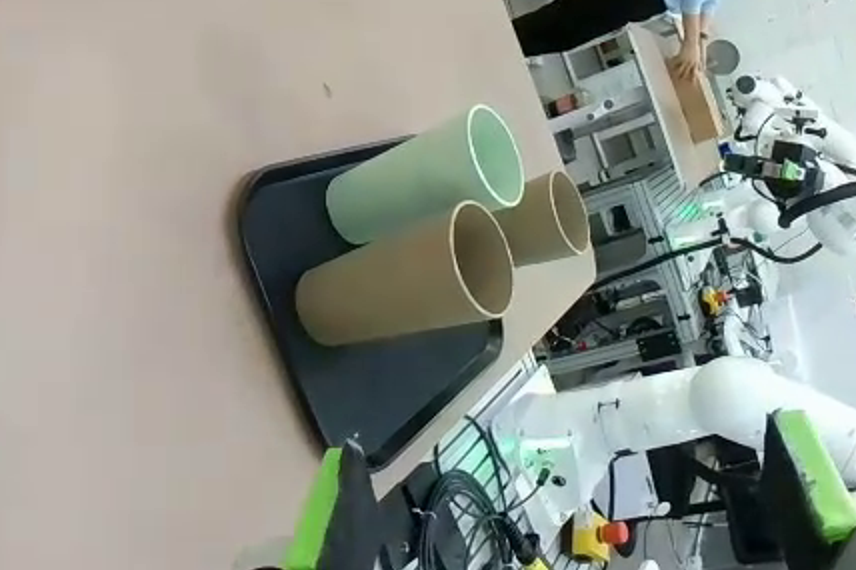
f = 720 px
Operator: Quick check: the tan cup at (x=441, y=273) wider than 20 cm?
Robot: No.
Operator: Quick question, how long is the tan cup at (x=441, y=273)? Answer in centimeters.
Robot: I'd put the tan cup at (x=441, y=273) at 17 cm.
